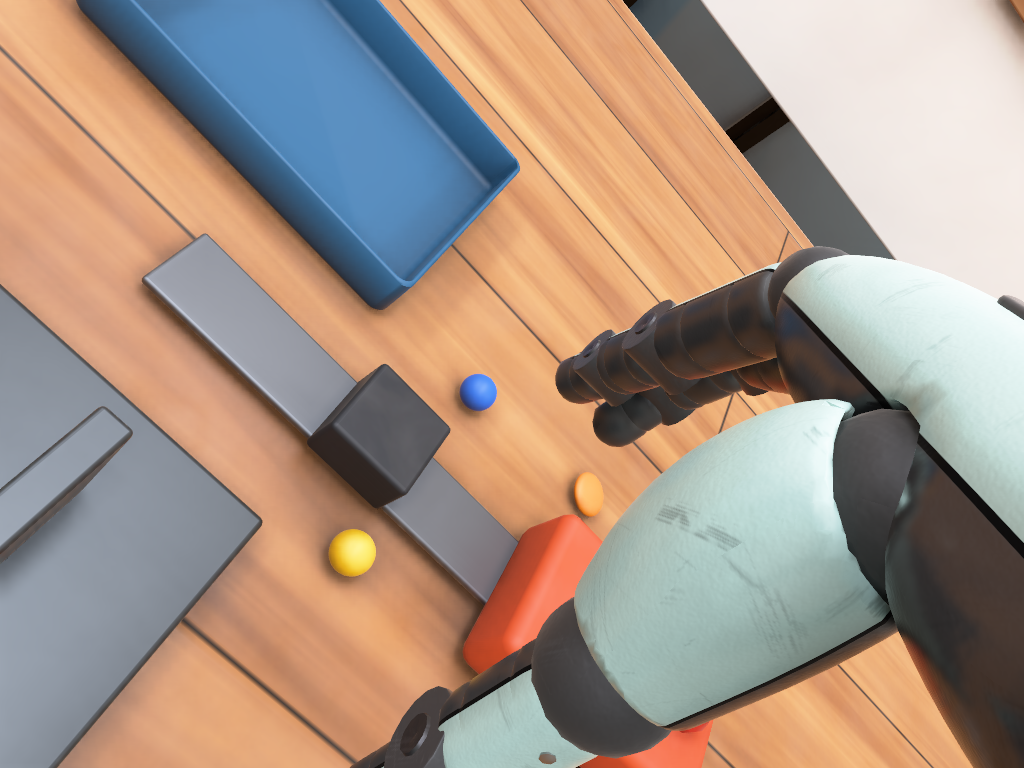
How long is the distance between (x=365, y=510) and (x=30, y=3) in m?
0.296

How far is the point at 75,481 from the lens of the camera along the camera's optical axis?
0.247 meters

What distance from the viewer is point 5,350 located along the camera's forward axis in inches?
12.24

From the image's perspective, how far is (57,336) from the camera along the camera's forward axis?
326 mm

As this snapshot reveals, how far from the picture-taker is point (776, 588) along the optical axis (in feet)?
0.243

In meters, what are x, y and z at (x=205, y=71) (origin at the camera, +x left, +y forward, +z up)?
(0.168, 0.436, 0.171)

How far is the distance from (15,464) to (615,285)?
427 mm

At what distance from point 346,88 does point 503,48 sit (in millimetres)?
187

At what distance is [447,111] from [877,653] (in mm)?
547

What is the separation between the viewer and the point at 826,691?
1.948 feet

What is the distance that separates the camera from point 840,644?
0.075 meters

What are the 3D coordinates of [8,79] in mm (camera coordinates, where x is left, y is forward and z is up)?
(231, 366, 140)

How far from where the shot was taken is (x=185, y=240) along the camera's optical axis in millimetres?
394

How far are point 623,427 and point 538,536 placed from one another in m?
0.256

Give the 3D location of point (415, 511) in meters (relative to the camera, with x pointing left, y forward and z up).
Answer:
(0.049, 0.408, -0.065)

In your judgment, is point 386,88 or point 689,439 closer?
point 386,88

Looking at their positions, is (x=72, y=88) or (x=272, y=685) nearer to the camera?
(x=272, y=685)

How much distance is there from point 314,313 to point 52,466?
0.642 ft

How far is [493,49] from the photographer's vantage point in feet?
2.065

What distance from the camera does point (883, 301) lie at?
8.9 cm

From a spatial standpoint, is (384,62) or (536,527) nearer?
(536,527)

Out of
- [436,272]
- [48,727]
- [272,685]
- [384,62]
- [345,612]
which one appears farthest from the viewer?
[384,62]

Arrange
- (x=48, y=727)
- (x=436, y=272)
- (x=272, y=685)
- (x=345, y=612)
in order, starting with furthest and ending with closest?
1. (x=436, y=272)
2. (x=345, y=612)
3. (x=272, y=685)
4. (x=48, y=727)
